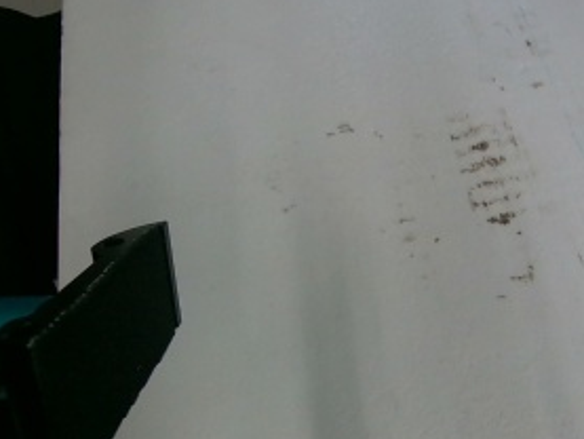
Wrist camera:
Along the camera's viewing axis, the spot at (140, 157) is 11 inches out.
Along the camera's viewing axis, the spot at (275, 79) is 11 inches out.
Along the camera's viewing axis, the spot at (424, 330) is 9 inches out.
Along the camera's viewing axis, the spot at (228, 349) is 9 inches out.
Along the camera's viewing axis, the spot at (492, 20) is 11 inches out.
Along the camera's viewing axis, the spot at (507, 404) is 9 inches out.
